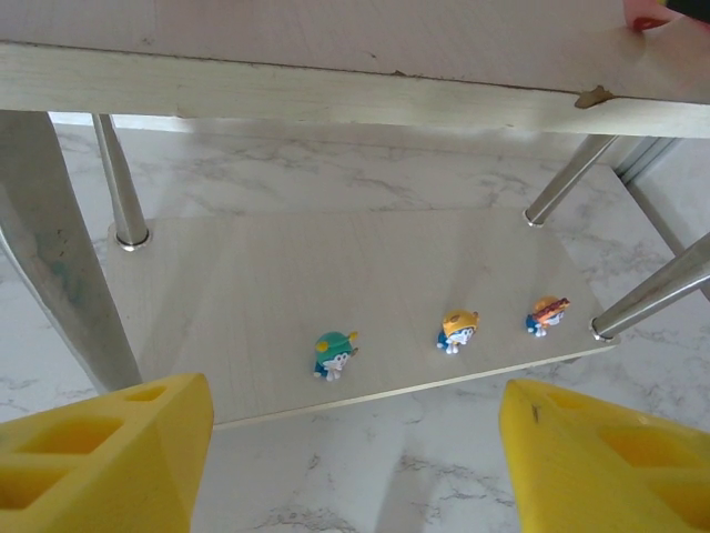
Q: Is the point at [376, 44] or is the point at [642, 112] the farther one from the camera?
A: point at [642, 112]
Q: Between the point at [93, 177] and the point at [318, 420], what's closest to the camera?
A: point at [318, 420]
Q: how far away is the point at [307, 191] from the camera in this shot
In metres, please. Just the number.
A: 0.567
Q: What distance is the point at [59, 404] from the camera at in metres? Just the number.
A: 0.362
